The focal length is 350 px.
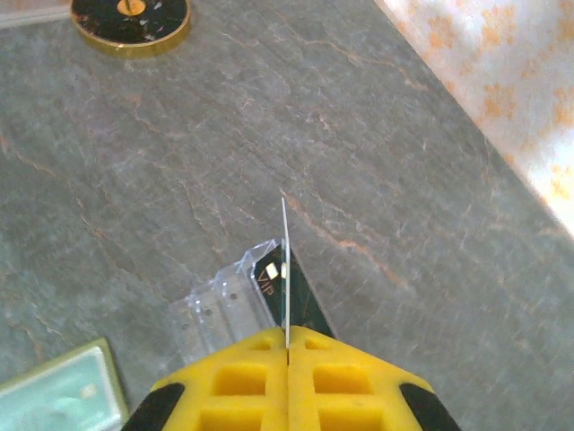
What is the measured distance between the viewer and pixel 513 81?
1.494 ft

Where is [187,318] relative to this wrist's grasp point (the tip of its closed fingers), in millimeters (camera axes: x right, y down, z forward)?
(-100, 67, 245)

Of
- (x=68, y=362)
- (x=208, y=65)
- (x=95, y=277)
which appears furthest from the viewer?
(x=208, y=65)

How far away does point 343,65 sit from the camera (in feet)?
1.70

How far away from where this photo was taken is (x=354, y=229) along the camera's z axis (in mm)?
406

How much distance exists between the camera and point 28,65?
1.434 ft

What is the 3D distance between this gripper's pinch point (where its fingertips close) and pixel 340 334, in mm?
279

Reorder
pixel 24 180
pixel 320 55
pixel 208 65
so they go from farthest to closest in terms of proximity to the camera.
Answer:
pixel 320 55, pixel 208 65, pixel 24 180

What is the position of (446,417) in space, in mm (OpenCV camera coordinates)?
(25, 32, 55)

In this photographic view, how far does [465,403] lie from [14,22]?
0.71m

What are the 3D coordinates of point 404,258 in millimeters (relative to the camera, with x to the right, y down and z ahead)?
(129, 52, 400)

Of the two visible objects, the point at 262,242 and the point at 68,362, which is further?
the point at 262,242

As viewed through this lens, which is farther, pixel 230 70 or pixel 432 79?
pixel 432 79

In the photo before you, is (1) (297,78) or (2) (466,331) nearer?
(2) (466,331)

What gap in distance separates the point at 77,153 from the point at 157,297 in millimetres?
194

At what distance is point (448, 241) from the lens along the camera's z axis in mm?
418

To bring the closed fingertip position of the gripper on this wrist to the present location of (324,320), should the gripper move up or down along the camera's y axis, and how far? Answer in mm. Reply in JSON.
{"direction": "down", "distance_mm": 41}

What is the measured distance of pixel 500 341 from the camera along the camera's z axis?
374mm

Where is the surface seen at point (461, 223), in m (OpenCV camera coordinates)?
(0.211, 0.013, 0.431)

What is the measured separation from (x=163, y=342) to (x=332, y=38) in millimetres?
484

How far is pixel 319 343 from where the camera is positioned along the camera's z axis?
80 millimetres

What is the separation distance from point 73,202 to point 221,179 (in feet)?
0.52

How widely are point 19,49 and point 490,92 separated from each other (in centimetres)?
62.9

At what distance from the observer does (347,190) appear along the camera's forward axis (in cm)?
42.7

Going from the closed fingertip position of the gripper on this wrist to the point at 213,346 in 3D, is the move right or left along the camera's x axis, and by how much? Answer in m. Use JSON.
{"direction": "left", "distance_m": 0.074}

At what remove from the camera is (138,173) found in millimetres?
396
